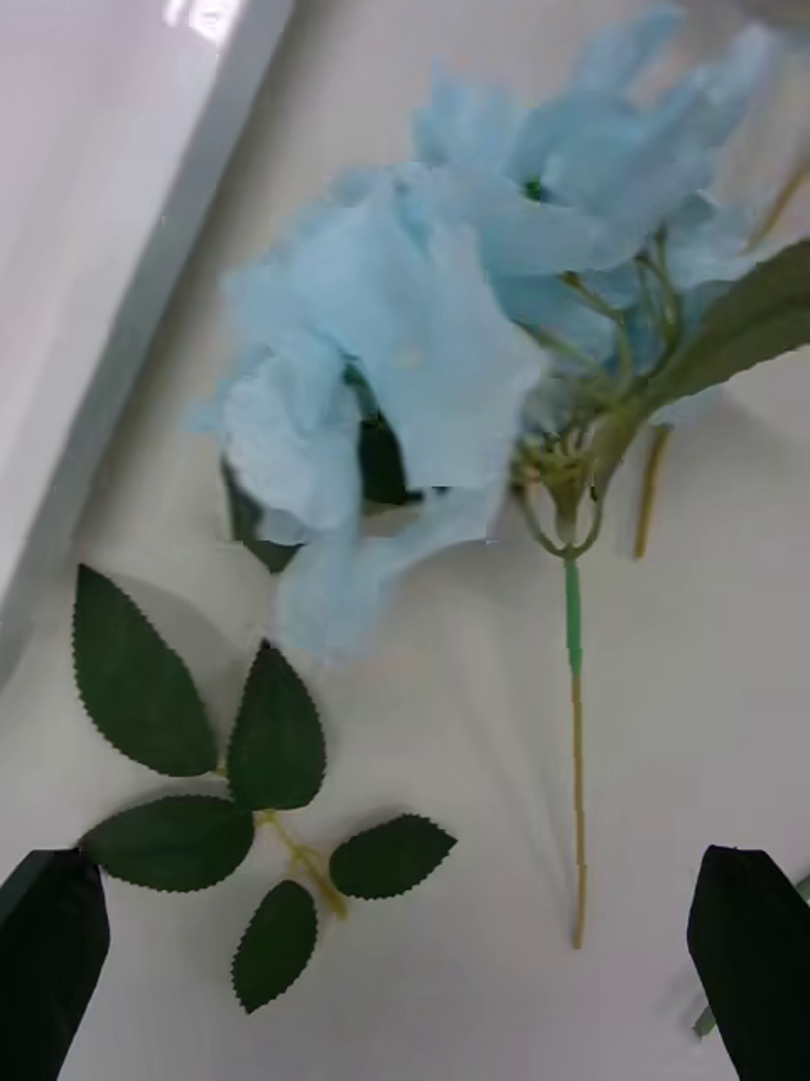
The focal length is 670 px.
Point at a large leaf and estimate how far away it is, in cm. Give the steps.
Location: (125, 678)
Opposite edges: (78, 573), (179, 775)
Size in pixels = √((179 - 78)² + (775 - 573)²) = 226 px
Physical size ≈ 7.5 cm
Distance from the camera = focal length × physical size / size in pixels = 670 × 7.5 / 226 = 22.2 cm
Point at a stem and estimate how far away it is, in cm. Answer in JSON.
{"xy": [572, 576], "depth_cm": 23.3}
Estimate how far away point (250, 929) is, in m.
0.226
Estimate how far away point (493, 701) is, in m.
0.236
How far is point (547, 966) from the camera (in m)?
0.256
